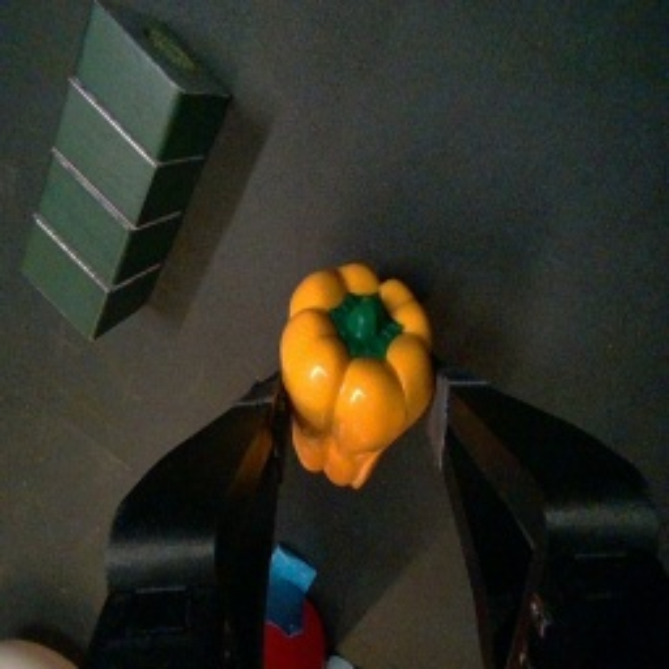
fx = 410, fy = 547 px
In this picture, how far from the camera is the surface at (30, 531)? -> 25.2 cm
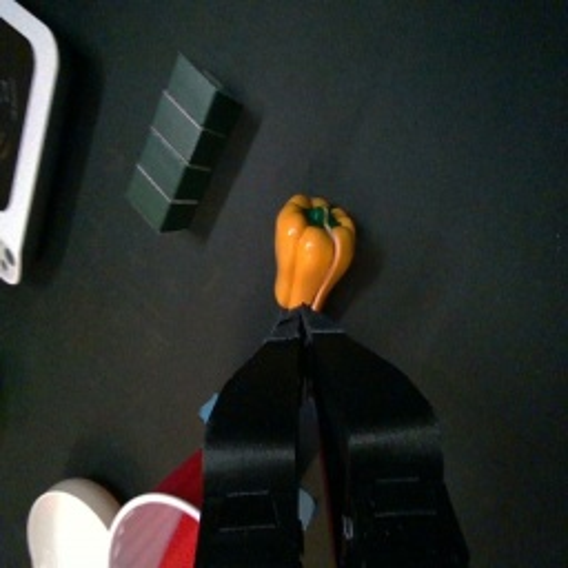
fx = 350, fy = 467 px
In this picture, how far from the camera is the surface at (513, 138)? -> 20.4 cm
